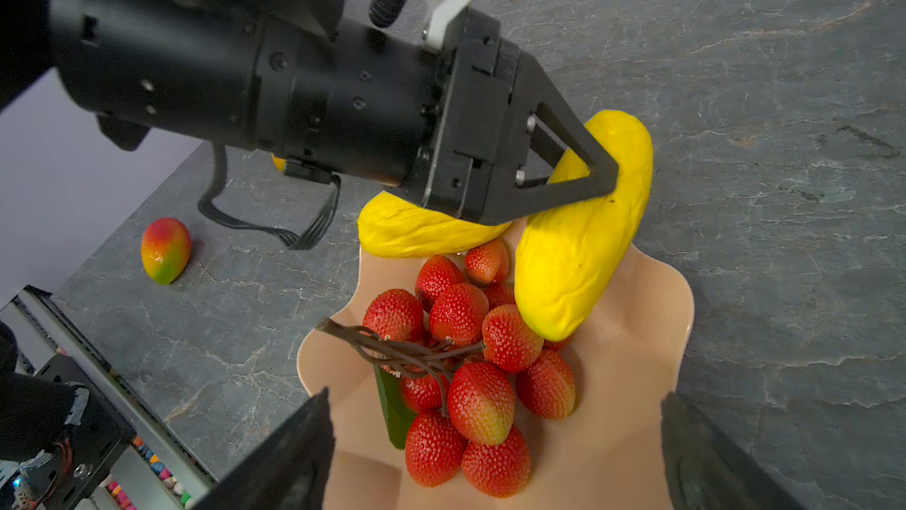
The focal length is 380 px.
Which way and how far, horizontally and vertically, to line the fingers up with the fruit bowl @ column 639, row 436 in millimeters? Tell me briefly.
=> 77 millimeters to the right and 104 millimeters down, then it's aligned.
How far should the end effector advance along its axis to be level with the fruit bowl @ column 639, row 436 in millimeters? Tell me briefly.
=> Around 62 millimeters to go.
